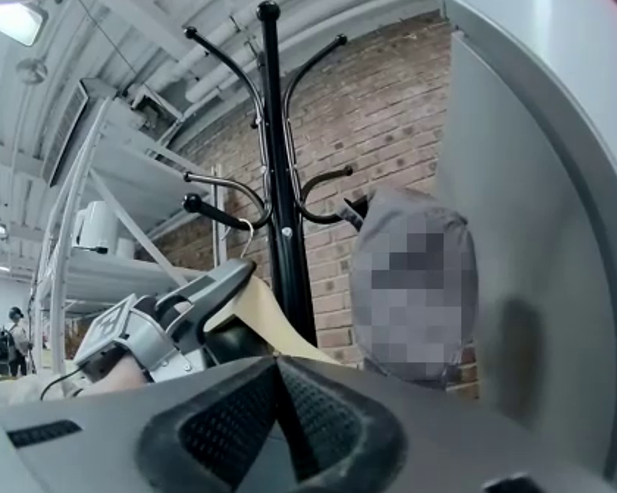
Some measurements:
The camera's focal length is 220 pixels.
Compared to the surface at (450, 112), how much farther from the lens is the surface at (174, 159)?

It's 0.486 metres farther away.

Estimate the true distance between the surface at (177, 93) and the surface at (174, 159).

It comes to 0.810 metres.

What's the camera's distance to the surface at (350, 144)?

Somewhere near 0.854 metres.

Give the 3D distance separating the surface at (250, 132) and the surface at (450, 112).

Close to 1.060 metres.

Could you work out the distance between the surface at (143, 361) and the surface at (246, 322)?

Best guess: 0.099 metres.

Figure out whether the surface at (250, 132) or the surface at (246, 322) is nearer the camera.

The surface at (246, 322), by the look of it.

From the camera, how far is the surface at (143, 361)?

It's roughly 0.118 metres from the lens.

